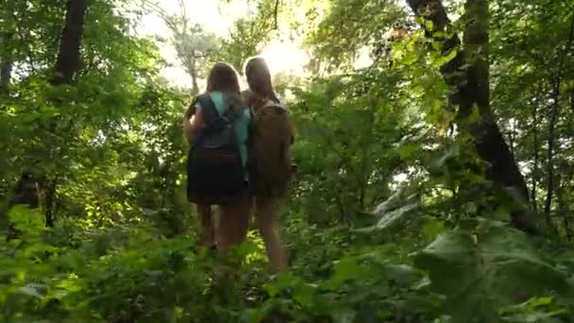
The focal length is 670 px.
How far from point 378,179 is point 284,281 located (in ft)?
11.2

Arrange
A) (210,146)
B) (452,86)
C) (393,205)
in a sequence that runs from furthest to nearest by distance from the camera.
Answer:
1. (210,146)
2. (452,86)
3. (393,205)

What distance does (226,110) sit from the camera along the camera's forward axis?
4551mm

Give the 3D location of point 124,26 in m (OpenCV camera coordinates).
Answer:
(-2.69, -2.22, 11.14)

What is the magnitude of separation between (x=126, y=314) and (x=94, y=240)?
0.88m

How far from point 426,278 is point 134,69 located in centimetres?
1013

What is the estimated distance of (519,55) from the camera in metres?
6.05

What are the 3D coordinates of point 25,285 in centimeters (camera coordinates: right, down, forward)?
(-93, 44, 239)

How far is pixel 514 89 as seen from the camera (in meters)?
6.33

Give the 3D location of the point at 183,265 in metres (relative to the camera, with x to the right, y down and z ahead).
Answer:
(-0.41, 0.42, 2.69)

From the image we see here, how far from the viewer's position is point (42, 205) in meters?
6.99

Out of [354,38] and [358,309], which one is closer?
[358,309]

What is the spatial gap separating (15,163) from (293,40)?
7237mm

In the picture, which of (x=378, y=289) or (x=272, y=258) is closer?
(x=378, y=289)

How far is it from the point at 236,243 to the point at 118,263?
1807 mm

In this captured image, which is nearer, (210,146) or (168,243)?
(168,243)

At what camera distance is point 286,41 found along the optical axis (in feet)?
39.7

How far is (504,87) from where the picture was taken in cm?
662

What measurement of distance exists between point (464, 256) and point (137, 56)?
11.0 meters

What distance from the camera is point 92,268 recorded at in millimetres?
2779

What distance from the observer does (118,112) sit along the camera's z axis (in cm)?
737

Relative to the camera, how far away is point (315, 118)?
696 centimetres

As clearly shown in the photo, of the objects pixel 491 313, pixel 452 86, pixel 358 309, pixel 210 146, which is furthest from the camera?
pixel 210 146
